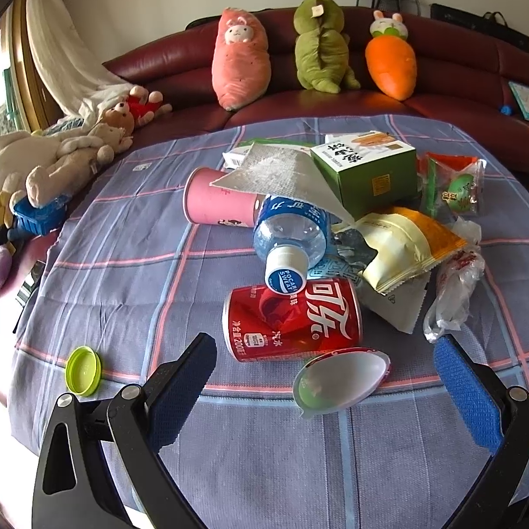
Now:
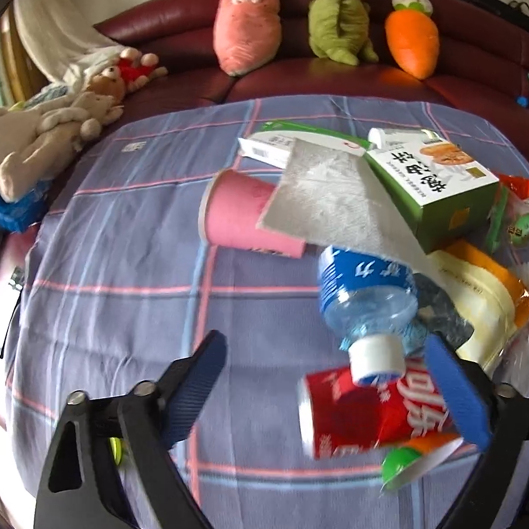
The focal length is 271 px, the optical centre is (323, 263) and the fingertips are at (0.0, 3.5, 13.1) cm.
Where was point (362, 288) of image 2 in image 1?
[272, 216]
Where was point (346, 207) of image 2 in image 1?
[275, 176]
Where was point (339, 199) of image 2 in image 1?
[273, 173]
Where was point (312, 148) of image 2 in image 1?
[265, 148]
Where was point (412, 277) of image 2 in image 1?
[316, 212]
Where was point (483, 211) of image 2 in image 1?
[410, 181]
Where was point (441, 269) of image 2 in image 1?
[363, 221]
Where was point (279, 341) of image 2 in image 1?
[232, 284]
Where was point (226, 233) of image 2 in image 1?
[201, 209]
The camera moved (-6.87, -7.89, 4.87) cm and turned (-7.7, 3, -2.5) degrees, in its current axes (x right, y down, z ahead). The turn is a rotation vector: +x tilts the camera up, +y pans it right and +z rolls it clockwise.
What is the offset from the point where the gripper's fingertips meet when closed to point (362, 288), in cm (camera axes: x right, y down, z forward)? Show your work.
Match in image 1: (272, 216)
Lens distortion: small
Corrected for the turn = (272, 216) rotated by (7.7, -3, 2.5) degrees = (258, 174)
Disparity in y = 174 - 288 = -114 px
Pixels from centre = 174 - 263 = -89 px
Depth = (focal length * move down - pixels from centre * move ahead) / disparity = (271 * (-7.89) - (-89) * 4.87) / (-114) = (-2138.19 - (-433.43)) / (-114) = -1704.76 / (-114) = 15.0 cm
Right of the camera = (x - centre x) * depth / focal length = (362 - 323) * 15.0 / 271 = 2.2 cm
Down from the camera = (y - centre y) * depth / focal length = (288 - 263) * 15.0 / 271 = 1.4 cm
Offset = (right, down, depth) - fingertips = (2.2, 1.4, 15.0) - (0.0, 3.5, 13.1) = (2.2, -2.1, 1.9) cm
Between the fingers? no
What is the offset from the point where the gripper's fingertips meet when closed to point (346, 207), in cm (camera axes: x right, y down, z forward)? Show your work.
Match in image 1: (275, 176)
Lens distortion: small
Corrected for the turn = (275, 176) rotated by (7.7, -3, 2.5) degrees = (262, 130)
Disparity in x = 262 - 346 = -84 px
Pixels from centre = 262 - 323 = -61 px
Depth = (focal length * move right - pixels from centre * move ahead) / disparity = (271 * (-6.87) - (-61) * 4.87) / (-84) = (-1861.77 - (-297.07)) / (-84) = -1564.7 / (-84) = 18.6 cm
Right of the camera = (x - centre x) * depth / focal length = (346 - 323) * 18.6 / 271 = 1.6 cm
Down from the camera = (y - centre y) * depth / focal length = (207 - 263) * 18.6 / 271 = -3.8 cm
Offset = (right, down, depth) - fingertips = (1.6, -3.8, 18.6) - (0.0, 3.5, 13.1) = (1.6, -7.3, 5.5) cm
Between the fingers? no
